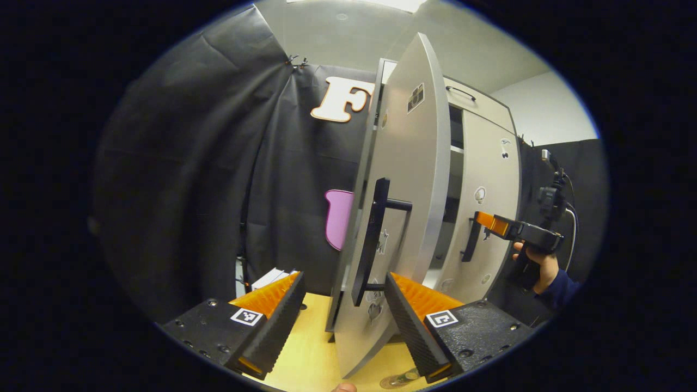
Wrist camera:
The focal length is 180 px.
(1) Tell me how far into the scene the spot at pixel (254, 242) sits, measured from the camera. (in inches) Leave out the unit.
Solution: 21.4
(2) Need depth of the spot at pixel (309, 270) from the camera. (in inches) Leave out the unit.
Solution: 25.7
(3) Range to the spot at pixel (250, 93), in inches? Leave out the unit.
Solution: 15.6
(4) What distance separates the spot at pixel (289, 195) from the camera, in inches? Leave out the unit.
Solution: 24.9
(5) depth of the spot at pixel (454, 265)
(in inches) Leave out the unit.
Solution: 15.0
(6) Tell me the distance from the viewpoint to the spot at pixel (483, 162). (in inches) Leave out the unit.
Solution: 15.0
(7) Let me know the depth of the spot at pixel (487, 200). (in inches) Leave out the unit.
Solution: 15.0
